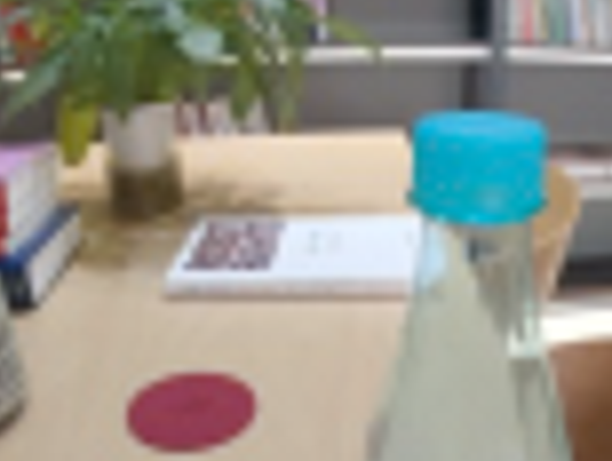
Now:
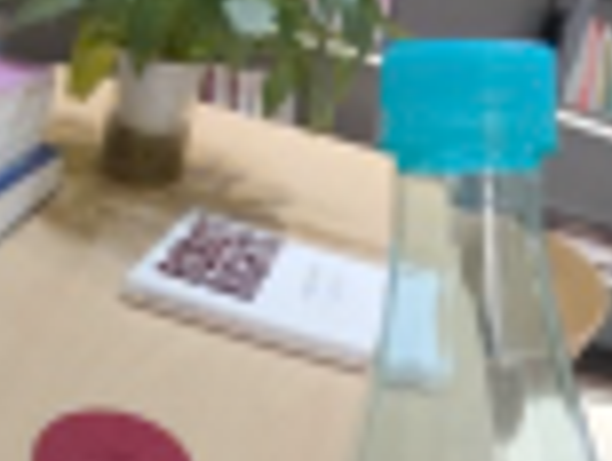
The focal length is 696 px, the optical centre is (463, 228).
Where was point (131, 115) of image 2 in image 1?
[126, 160]
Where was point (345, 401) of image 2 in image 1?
[365, 321]
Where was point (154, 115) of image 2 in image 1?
[146, 154]
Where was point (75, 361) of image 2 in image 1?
[141, 351]
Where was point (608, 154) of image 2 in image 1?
[565, 77]
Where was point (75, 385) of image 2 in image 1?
[146, 366]
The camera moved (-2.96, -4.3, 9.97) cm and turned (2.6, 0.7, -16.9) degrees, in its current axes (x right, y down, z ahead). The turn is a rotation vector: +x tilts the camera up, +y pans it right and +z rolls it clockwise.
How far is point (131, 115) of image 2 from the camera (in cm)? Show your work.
Match in image 1: (126, 160)
Lens distortion: too large to triangulate
Depth: about 64.6 cm
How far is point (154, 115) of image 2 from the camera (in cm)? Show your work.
Match in image 1: (146, 154)
Lens distortion: too large to triangulate
Depth: about 65.1 cm
